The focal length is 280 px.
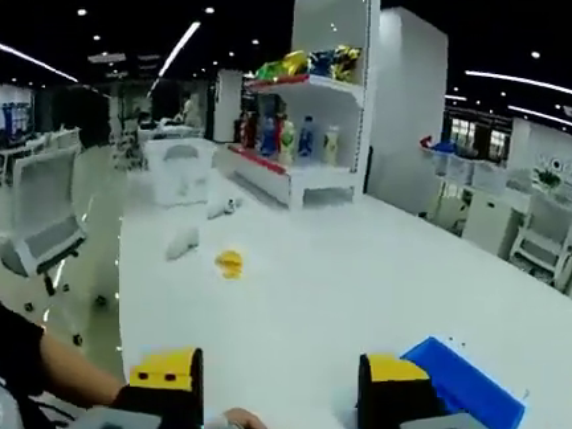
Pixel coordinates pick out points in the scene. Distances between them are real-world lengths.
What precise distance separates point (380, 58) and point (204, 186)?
102.12 inches

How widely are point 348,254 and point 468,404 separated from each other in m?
0.566

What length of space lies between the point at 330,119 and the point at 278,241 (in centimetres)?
72.6

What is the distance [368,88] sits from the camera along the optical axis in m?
1.120

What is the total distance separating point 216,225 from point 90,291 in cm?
135.6

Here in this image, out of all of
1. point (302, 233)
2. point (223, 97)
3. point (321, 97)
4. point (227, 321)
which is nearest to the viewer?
point (227, 321)

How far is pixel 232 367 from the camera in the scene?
0.410m

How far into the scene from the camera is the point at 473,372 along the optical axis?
31.4cm

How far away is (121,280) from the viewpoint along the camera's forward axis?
58.5 cm

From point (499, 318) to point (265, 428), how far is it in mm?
636

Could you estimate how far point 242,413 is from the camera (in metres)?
0.281

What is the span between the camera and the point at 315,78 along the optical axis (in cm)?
99.8

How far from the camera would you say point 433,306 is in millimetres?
594

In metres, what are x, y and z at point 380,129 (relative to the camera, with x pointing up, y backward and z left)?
(0.888, -2.695, -0.983)

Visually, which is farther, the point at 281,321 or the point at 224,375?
the point at 281,321

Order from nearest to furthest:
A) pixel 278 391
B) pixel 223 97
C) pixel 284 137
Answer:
1. pixel 278 391
2. pixel 284 137
3. pixel 223 97

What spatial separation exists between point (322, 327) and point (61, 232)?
1354mm

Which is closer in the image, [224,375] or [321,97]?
[224,375]

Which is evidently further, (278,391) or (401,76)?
(401,76)

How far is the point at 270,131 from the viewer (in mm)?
1285

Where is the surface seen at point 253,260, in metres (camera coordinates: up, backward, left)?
(-0.125, -0.754, 0.088)

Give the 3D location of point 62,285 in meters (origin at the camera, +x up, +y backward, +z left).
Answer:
(-0.510, -1.500, 1.616)

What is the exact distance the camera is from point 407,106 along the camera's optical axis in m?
2.668
